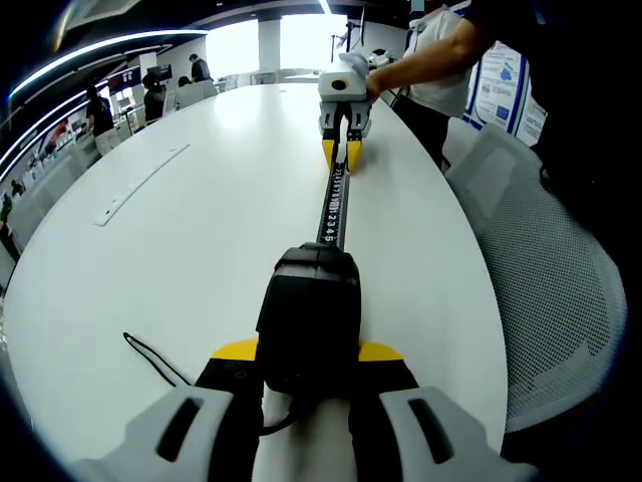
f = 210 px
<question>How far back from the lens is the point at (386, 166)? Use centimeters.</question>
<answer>About 34.3cm</answer>
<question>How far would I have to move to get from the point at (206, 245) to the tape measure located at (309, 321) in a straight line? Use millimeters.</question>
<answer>About 171mm</answer>
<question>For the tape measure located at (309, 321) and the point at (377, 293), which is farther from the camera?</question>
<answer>The point at (377, 293)</answer>
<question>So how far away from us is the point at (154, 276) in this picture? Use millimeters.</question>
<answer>About 174mm</answer>
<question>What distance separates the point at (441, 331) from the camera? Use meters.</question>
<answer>About 0.151m</answer>
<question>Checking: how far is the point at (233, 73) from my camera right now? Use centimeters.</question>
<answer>About 388.4cm</answer>
